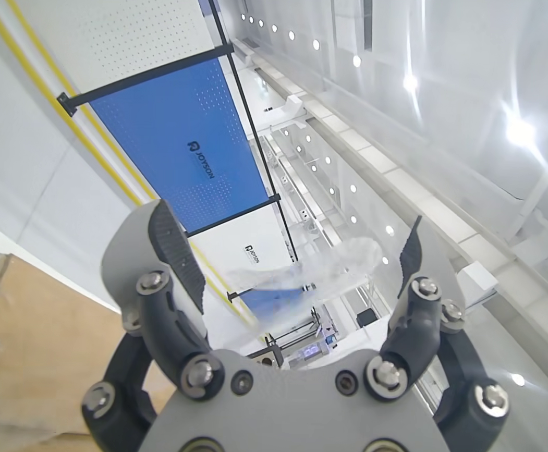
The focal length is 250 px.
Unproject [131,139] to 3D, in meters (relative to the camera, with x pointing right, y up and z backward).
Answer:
(-1.093, 0.663, -1.923)

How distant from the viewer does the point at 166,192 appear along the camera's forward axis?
91.11 inches

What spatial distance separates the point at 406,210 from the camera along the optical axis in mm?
8190

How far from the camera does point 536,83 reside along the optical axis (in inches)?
156.36

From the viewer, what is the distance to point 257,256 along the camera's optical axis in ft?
10.836

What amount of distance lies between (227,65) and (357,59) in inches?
340.61

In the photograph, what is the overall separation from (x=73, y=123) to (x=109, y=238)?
798mm

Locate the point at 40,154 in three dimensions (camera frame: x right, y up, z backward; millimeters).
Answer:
(-1198, 366, -1287)

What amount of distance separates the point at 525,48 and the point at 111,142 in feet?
23.122

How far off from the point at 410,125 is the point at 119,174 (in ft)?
27.955

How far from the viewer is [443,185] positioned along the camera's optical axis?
7401 millimetres

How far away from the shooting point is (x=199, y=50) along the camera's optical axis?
5.375ft

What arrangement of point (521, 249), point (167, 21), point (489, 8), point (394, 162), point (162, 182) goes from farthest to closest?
point (394, 162)
point (521, 249)
point (489, 8)
point (162, 182)
point (167, 21)

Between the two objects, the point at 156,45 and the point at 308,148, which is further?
the point at 308,148

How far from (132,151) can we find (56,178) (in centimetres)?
73.5

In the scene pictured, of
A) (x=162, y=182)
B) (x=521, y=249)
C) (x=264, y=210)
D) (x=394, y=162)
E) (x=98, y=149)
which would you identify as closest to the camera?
(x=98, y=149)

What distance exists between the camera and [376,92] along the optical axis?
8228 mm

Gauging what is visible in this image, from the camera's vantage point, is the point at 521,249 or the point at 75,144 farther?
the point at 521,249

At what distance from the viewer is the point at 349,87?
9188 mm

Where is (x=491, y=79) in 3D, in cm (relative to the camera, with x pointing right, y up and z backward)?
(489.6, 329.2, -474.6)

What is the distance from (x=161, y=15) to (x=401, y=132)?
8.468m

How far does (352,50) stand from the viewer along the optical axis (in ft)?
26.625
